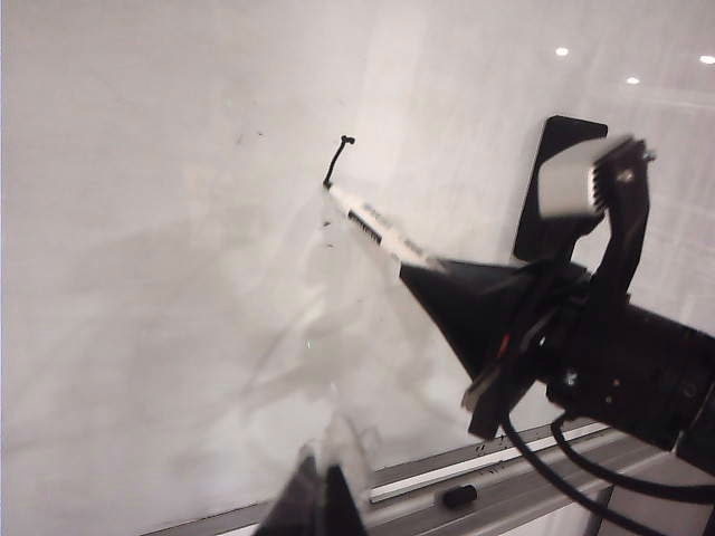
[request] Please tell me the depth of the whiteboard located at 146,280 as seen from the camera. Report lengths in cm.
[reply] 28.6 centimeters.
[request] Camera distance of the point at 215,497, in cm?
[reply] 36.7 centimeters.
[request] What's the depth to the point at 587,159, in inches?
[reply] 8.0 inches.
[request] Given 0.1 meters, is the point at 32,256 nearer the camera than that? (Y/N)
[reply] N.
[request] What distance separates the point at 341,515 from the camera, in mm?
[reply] 80 millimeters.
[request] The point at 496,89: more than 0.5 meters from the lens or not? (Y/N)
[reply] N.
